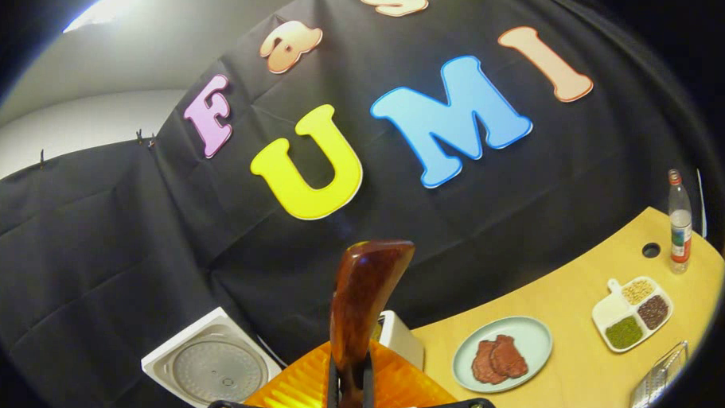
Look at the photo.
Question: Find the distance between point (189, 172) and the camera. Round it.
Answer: Point (189, 172) sits 88 centimeters from the camera.

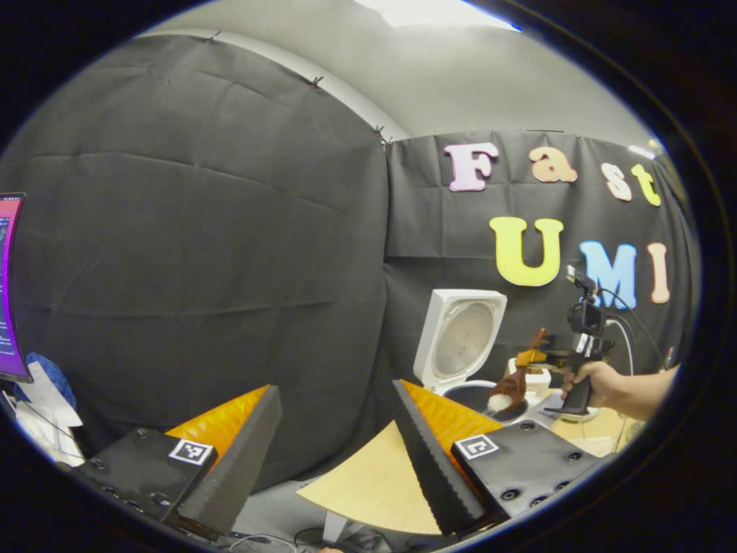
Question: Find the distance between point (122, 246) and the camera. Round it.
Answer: Point (122, 246) sits 32 centimeters from the camera.

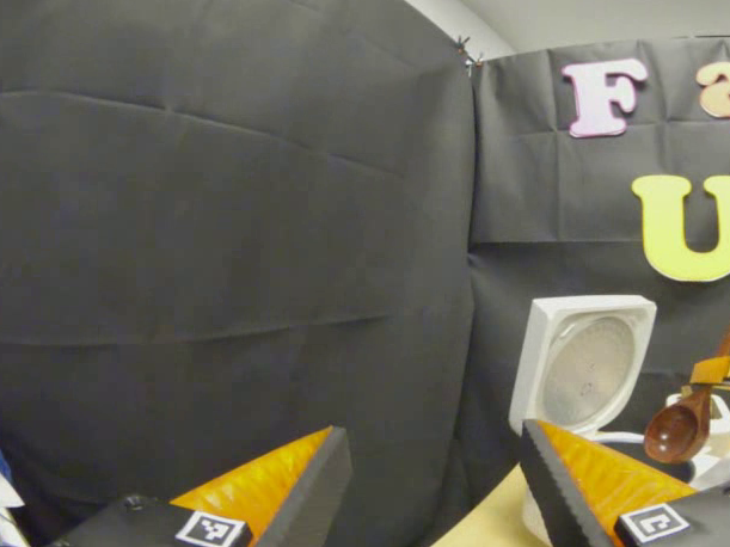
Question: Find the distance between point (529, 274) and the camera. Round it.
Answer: Point (529, 274) sits 114 centimeters from the camera.

